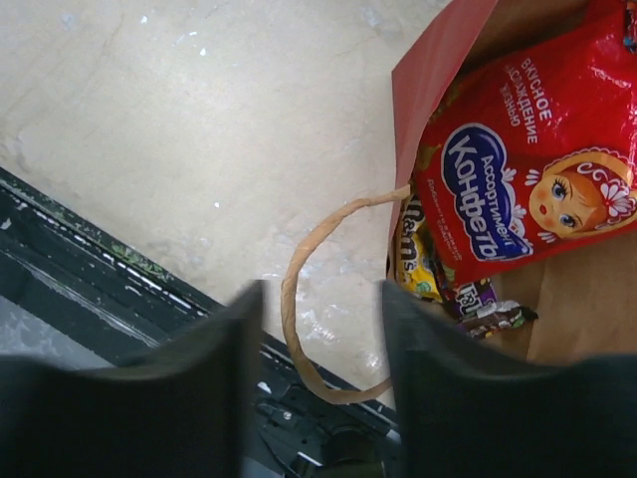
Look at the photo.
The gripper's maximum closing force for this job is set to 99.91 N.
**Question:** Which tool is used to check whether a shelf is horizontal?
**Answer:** A spirit level

**Question:** Give me the depth of the spot at <470, 333>. In mm, please. Roughly is fine. Answer in a sentence.
**Answer:** Seen from the camera, the spot at <470, 333> lies at a depth of 391 mm.

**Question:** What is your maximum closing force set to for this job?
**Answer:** My maximum closing force is set to 99.91 N.

**Question:** ok so the spot at <43, 144> and the spot at <598, 351>, which one is further away from the camera in this shot
Answer in a sentence.
**Answer:** Depth comparison of the spot at <43, 144> and the spot at <598, 351>: the farther is the spot at <43, 144>.

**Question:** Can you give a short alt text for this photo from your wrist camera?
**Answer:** A paper bag holding packaged sweets sits on a pale surface, with its twisted handle between two dark gripper fingers.

**Question:** Estimate, in the real 3D scene, the distance from the spot at <341, 290> to the red candy bag @ <528, 169>. In mm, please. Roughly is fine. Answer in a sentence.
**Answer:** From the spot at <341, 290> to the red candy bag @ <528, 169> it is 242 mm.

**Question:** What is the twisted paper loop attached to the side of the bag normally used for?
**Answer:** Carrying the bag

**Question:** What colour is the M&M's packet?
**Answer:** Yellow

**Question:** Work out how much farther the red candy bag @ <528, 169> lies from the camera than the spot at <206, 386> does. In mm, please. Roughly is fine. Answer in a sentence.
**Answer:** Behind the spot at <206, 386>, at a greater camera distance, sits the red candy bag @ <528, 169>, by 192 mm.

